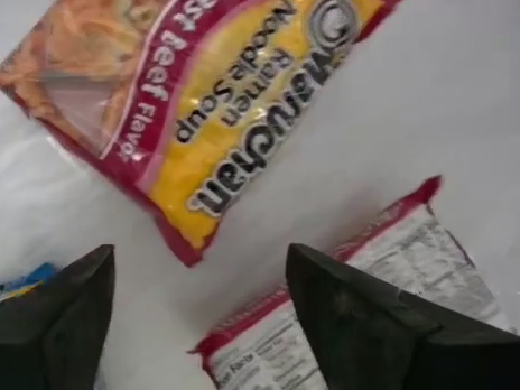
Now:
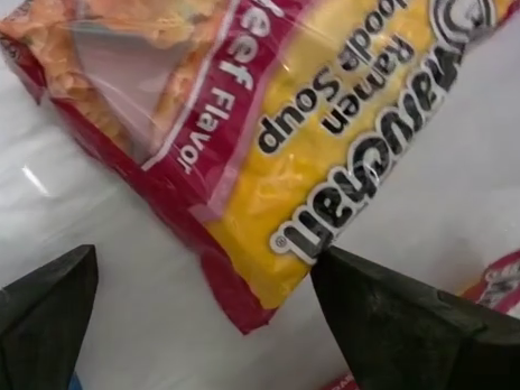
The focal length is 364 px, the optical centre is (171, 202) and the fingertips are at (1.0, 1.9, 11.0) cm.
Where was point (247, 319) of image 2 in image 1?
[188, 257]
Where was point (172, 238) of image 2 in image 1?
[132, 203]
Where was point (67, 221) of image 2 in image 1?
[59, 195]
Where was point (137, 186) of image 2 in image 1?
[100, 170]
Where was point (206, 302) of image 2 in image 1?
[161, 246]
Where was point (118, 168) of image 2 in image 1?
[85, 159]
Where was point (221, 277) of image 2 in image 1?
[166, 229]
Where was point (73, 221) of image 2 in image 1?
[63, 194]
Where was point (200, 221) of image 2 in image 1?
[143, 192]
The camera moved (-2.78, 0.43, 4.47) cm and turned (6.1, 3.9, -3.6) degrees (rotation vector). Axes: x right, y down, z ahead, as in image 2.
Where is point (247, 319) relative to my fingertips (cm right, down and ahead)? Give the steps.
In image 1: (188, 257)
Lens distortion: small
Without the rotation = (188, 257) rotated by (-6.1, -3.9, 3.6) degrees = (159, 298)
Parallax in x = 159 - 247 = -88 px
Pixels from centre = 159 - 171 = -12 px
Depth = (focal length * move right - pixels from centre * move ahead) / parallax = (364 * (-2.78) - (-12) * 4.47) / (-88) = (-1011.92 - (-53.64)) / (-88) = -958.28 / (-88) = 10.9 cm
Right of the camera = (x - centre x) * depth / focal length = (247 - 171) * 10.9 / 364 = 2.3 cm
Down from the camera = (y - centre y) * depth / focal length = (319 - 202) * 10.9 / 364 = 3.5 cm
From the fingertips = (right, down, depth) - fingertips = (2.3, 3.5, 10.9) - (1.0, 1.9, 11.0) = (1.3, 1.6, -0.1) cm
Between the fingers? maybe
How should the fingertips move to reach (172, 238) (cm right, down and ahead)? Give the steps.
In image 1: (132, 203)
Lens distortion: small
Without the rotation = (132, 203) rotated by (-6.1, -3.9, 3.6) degrees = (105, 239)
Parallax in x = 105 - 172 = -67 px
Pixels from centre = 105 - 171 = -66 px
Depth = (focal length * move right - pixels from centre * move ahead) / parallax = (364 * (-2.78) - (-66) * 4.47) / (-67) = (-1011.92 - (-295.02)) / (-67) = -716.9 / (-67) = 10.7 cm
Right of the camera = (x - centre x) * depth / focal length = (172 - 171) * 10.7 / 364 = 0.0 cm
Down from the camera = (y - centre y) * depth / focal length = (238 - 202) * 10.7 / 364 = 1.1 cm
From the fingertips = (right, down, depth) - fingertips = (0.0, 1.1, 10.7) - (1.0, 1.9, 11.0) = (-1.0, -0.8, -0.3) cm
Between the fingers? yes
